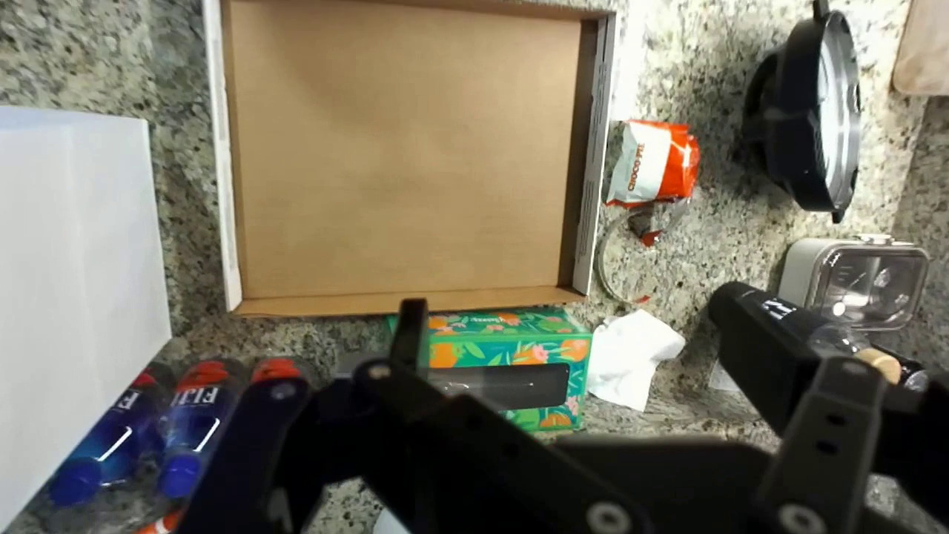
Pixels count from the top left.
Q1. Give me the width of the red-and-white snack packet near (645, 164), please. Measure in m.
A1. 0.093 m

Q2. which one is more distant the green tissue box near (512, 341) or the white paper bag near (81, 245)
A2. The green tissue box

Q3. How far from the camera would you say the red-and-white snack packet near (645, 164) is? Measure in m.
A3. 0.616 m

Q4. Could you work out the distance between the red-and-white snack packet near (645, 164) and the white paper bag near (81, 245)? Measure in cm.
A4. 53.5 cm

